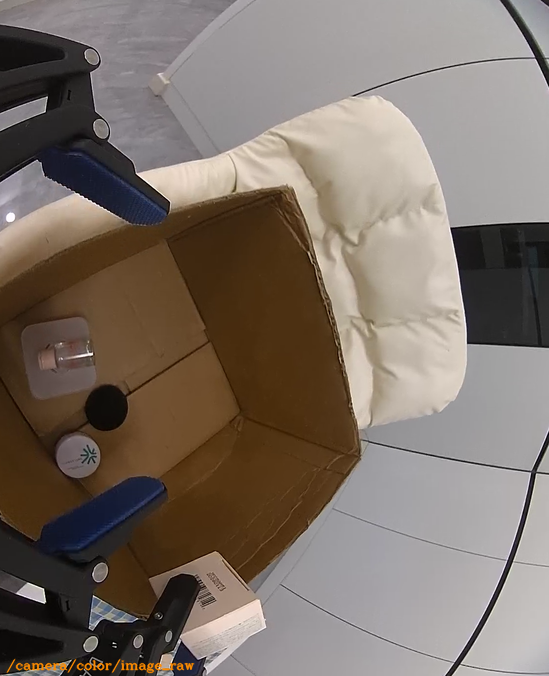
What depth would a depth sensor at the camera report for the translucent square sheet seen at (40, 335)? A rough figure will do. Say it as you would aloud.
Two hundred thirty-nine millimetres.
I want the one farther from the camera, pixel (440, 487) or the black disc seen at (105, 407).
Pixel (440, 487).
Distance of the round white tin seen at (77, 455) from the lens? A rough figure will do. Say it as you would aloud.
Two hundred seventy-one millimetres.
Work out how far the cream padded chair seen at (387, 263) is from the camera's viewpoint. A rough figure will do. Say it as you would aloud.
Four hundred six millimetres.
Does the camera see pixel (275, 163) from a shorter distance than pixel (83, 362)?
No.
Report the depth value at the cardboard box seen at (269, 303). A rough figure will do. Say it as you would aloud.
Two hundred ninety-four millimetres.
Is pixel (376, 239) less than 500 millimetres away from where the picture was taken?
Yes.
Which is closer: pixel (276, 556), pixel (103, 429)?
Pixel (276, 556).
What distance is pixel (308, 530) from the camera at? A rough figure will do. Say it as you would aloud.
One thousand two hundred seventy-nine millimetres.
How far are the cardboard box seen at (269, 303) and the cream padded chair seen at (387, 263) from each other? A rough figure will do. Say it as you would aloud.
Two hundred fifteen millimetres.
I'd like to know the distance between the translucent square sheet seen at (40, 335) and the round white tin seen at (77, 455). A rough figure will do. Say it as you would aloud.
One hundred forty-two millimetres.
